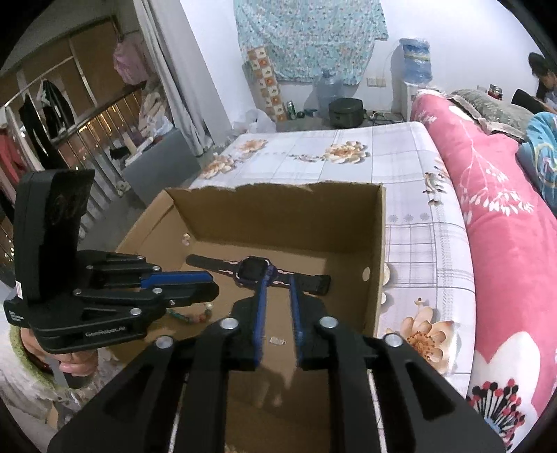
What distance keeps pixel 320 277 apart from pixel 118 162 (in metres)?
2.665

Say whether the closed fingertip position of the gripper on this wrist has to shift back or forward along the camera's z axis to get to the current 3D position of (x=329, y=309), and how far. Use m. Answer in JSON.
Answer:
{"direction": "forward", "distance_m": 0.094}

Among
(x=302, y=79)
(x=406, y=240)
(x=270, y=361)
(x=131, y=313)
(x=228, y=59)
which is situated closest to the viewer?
(x=131, y=313)

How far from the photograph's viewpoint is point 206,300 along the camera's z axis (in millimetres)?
158

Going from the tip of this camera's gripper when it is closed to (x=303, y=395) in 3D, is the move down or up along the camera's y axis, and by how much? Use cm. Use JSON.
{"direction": "down", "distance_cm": 12.8}

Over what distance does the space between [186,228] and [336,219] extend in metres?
0.245

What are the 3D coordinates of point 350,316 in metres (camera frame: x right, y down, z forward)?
(0.081, 0.093, 0.210)

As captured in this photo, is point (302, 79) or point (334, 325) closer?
point (334, 325)

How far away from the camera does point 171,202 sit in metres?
0.299

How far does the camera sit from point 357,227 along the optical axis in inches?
8.62

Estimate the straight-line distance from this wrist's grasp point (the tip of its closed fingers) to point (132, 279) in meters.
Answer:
0.121

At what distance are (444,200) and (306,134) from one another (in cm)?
40.6

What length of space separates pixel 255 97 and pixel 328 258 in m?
2.058

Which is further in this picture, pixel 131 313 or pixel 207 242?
pixel 207 242

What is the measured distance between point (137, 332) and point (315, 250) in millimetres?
225

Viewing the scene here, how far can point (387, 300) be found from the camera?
0.682ft

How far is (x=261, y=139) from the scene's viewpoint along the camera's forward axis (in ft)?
1.955

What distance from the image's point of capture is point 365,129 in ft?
1.581

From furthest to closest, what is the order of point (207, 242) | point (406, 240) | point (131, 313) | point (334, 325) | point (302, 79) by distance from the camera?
1. point (302, 79)
2. point (207, 242)
3. point (406, 240)
4. point (131, 313)
5. point (334, 325)

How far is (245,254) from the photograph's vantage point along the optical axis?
311 mm

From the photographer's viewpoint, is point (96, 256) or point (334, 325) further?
point (96, 256)

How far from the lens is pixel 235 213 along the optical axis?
0.274 metres

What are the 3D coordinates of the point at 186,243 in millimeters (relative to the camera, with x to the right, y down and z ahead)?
(-152, 21, 344)

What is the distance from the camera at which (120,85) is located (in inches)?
63.27

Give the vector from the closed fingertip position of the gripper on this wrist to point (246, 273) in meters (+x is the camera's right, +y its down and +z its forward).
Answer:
(-0.040, 0.018, 0.144)

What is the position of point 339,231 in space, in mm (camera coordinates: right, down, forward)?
(72, 1, 233)

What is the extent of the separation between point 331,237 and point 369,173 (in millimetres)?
193
